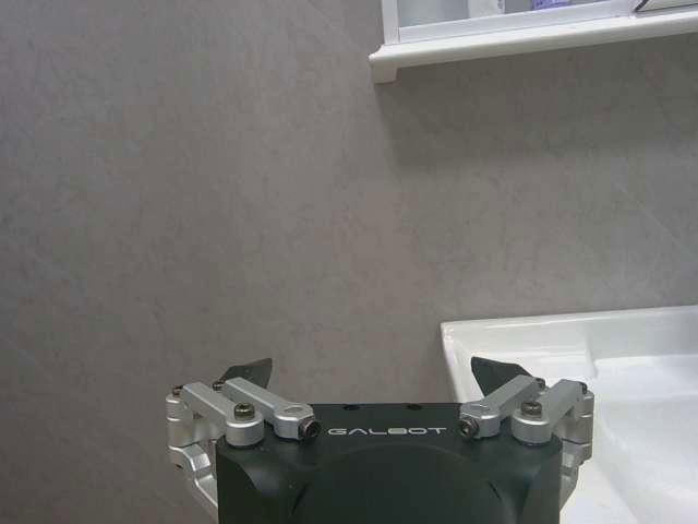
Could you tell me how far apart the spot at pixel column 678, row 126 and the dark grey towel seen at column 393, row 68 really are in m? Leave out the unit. Dark grey towel not found.
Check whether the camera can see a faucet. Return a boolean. False
